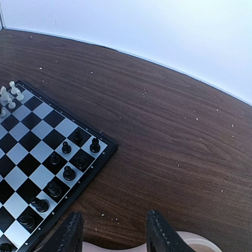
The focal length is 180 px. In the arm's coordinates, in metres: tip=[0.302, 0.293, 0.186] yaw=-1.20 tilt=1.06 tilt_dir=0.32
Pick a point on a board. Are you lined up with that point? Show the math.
Board: pixel (20, 152)
Spot straight below the gripper: (105, 233)
Error right in the picture: about -0.146 m
Error up in the picture: about 0.118 m
Picture right, in the arm's axes = (cos(yaw), sin(yaw)) = (cos(-1.20), sin(-1.20)) = (0.362, -0.932)
Picture up, in the arm's axes = (-sin(yaw), cos(yaw)) = (0.932, 0.362)
Move = error right * picture right + error up * picture up = -0.146 * (0.362, -0.932) + 0.118 * (0.932, 0.362) = (0.057, 0.179) m
New position = tip + move = (0.302, 0.293) + (0.057, 0.179) = (0.359, 0.472) m
Distance to move = sqrt(0.057^2 + 0.179^2) = 0.188 m
Lined up (within 0.02 m)? 0.188 >= 0.02, so no
